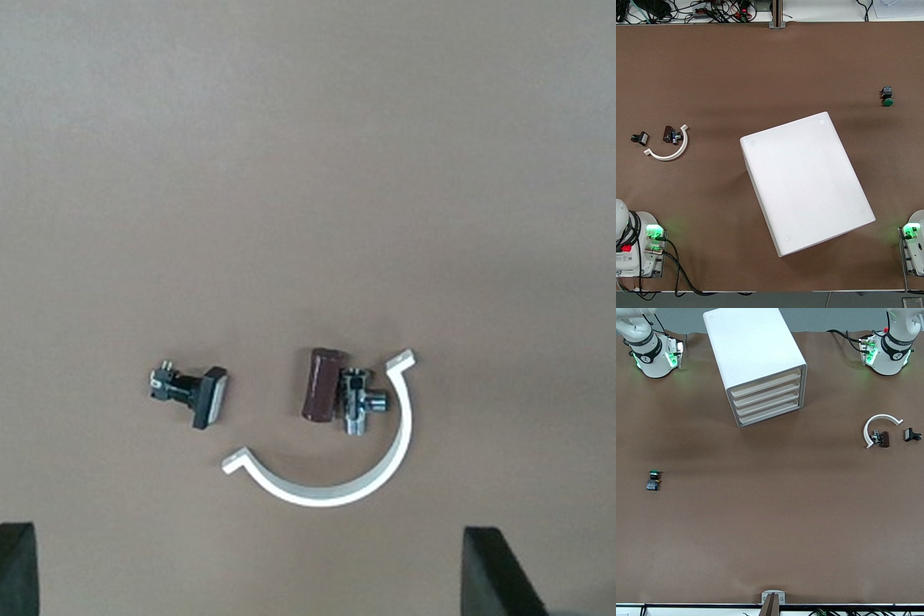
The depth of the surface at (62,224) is 62.9 centimetres.
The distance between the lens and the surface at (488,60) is 59.4 centimetres.
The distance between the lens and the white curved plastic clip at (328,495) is 66.2 centimetres.
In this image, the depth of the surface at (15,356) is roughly 65.5 centimetres.
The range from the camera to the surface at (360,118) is 60.6 centimetres.
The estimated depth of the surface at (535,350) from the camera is 64.6 centimetres.
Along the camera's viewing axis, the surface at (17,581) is 14.1 centimetres out.
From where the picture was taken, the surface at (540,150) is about 60.9 centimetres away.
